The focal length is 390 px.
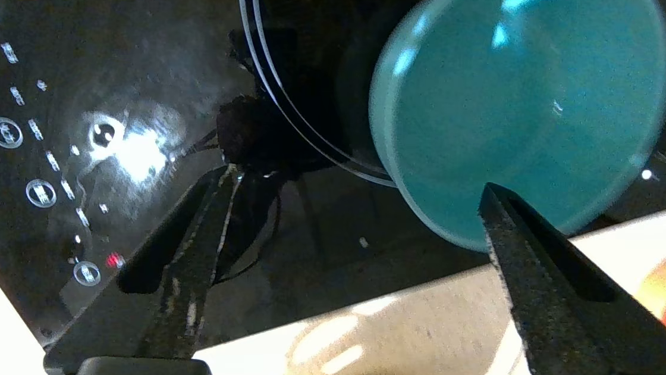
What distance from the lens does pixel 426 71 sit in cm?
18.9

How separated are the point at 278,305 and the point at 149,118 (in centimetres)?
12.4

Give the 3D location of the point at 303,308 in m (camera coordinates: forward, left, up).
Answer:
(0.229, 0.017, -0.072)

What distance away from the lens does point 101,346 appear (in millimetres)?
64

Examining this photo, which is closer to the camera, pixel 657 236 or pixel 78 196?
pixel 78 196

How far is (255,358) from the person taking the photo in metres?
0.24

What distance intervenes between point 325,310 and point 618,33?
195mm

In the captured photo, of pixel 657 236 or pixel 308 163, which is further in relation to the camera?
pixel 657 236

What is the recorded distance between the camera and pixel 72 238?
0.19 m

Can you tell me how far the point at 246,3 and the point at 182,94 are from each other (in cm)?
4.9

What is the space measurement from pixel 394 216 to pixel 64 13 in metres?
0.18

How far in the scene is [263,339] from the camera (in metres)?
0.23

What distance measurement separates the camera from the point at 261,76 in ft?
0.59

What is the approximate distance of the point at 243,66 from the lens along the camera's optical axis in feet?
0.58

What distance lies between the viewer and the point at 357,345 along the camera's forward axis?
0.25 meters

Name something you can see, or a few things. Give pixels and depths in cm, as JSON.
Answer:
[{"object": "black cooktop", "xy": [118, 100], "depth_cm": 17.3}, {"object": "light blue bowl", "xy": [522, 100], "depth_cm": 20.1}]

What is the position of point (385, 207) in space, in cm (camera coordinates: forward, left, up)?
(21.5, -2.9, -1.1)
